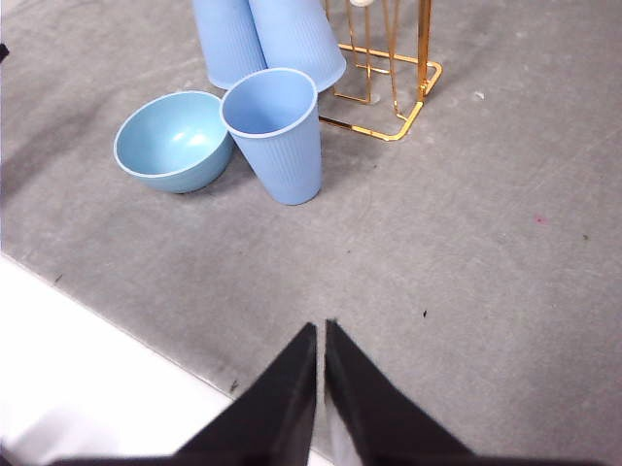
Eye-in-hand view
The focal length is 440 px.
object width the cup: 0.071 m
